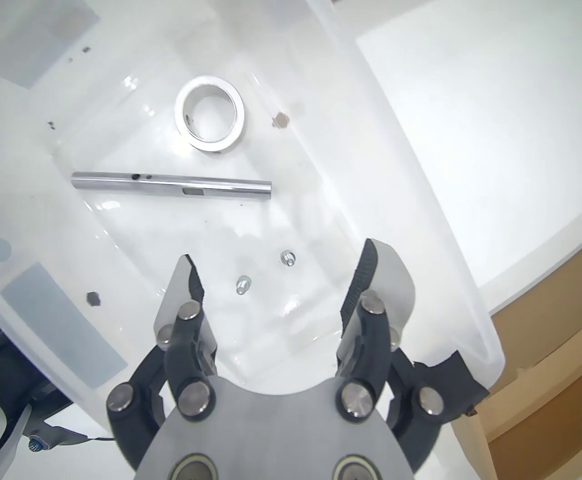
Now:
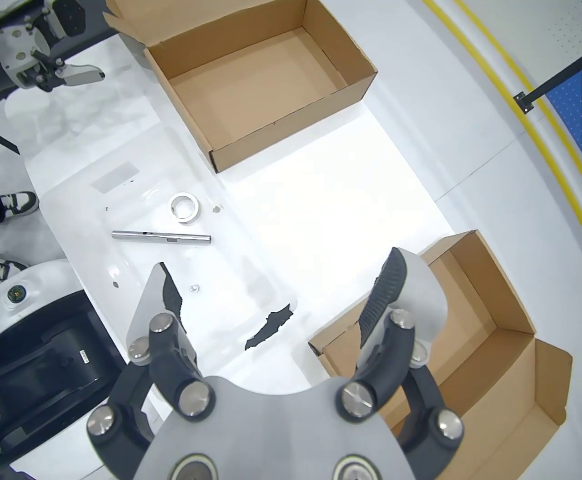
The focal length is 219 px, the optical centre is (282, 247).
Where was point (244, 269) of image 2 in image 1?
[334, 249]
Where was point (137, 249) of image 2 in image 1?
[127, 207]
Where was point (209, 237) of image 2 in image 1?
[269, 186]
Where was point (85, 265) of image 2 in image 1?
[41, 239]
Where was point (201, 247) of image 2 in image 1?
[252, 204]
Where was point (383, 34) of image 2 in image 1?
out of view
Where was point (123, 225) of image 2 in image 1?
[92, 158]
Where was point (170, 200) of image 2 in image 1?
[180, 97]
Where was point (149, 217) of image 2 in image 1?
[142, 141]
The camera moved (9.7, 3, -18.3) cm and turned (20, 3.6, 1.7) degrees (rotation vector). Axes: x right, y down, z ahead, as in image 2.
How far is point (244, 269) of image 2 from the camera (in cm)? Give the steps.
Match in image 1: (334, 249)
Lens distortion: small
Without the rotation = (334, 249) rotated by (-20, -3.6, -1.7) degrees = (324, 327)
Disparity in x = 324 - 244 = 80 px
Pixels from centre = 324 - 282 = 42 px
Depth = (focal length · move right - pixels from centre · move ahead) / disparity = (219 · 9.7 - 42 · (-18.3)) / 80 = (2124.3 - (-768.6)) / 80 = 2892.9 / 80 = 36.2 cm
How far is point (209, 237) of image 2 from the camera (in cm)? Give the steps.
Match in image 1: (269, 186)
Lens distortion: small
Without the rotation = (269, 186) rotated by (-20, -3.6, -1.7) degrees = (255, 264)
Disparity in x = 255 - 209 = 46 px
Pixels from centre = 255 - 282 = -27 px
Depth = (focal length · move right - pixels from centre · move ahead) / disparity = (219 · 9.7 - (-27) · (-18.3)) / 46 = (2124.3 - 494.1) / 46 = 1630.2 / 46 = 35.4 cm
